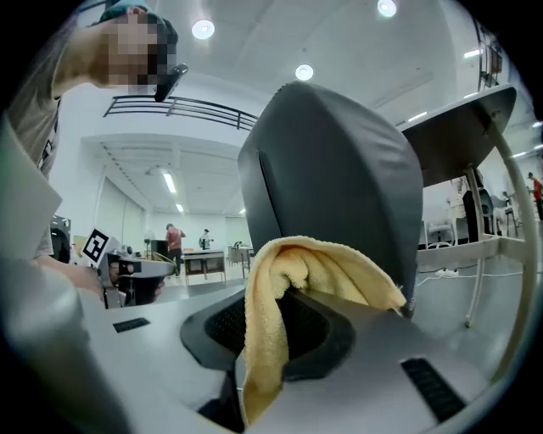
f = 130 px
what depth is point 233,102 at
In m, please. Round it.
2.8

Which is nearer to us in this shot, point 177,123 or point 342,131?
point 342,131

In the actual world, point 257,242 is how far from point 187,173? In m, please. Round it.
4.1

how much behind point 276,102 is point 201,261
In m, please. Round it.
1.7

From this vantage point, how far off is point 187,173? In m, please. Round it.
3.2

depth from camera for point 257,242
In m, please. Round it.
0.3

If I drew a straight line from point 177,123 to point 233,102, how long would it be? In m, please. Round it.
2.0

